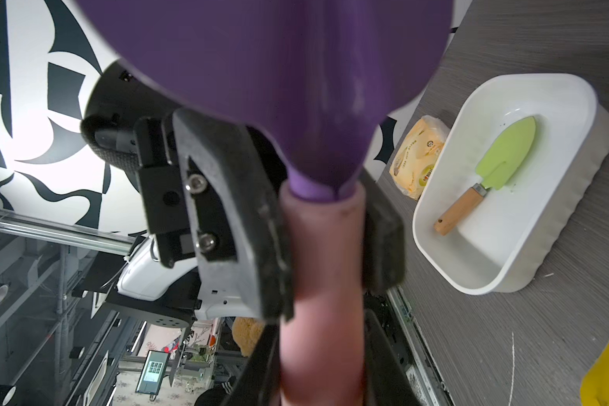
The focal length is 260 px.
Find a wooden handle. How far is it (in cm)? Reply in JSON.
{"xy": [458, 210], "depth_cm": 38.2}
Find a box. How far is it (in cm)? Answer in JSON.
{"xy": [504, 227], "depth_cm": 34.5}
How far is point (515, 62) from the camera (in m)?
0.400
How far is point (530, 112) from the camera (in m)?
0.349
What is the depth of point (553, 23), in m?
0.359
